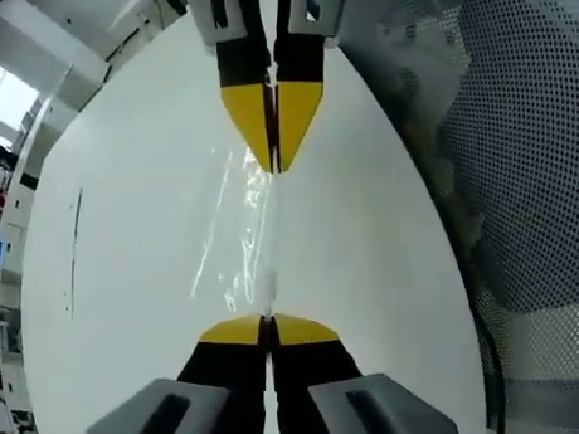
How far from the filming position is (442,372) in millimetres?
149

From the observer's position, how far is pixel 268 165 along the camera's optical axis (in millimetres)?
141

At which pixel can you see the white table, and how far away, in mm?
(131, 266), 313 mm

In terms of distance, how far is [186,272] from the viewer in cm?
27.0

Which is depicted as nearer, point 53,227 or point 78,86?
point 53,227

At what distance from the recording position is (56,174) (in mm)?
625

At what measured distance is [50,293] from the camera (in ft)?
1.402

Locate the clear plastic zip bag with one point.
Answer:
(238,234)

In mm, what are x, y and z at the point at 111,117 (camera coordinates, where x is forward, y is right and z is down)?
(507, -431, -235)

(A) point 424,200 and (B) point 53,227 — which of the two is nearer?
(A) point 424,200

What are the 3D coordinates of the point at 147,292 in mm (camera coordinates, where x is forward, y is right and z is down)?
(287, -172, 98)

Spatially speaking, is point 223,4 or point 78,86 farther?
point 78,86

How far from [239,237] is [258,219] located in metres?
0.026

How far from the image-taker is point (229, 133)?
303 mm

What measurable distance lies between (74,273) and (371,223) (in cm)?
52.5

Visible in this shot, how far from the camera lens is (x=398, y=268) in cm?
18.9

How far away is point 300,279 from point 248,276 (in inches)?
2.00

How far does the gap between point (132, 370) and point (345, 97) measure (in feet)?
1.376

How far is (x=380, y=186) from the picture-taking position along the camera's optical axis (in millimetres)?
212

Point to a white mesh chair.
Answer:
[534,178]
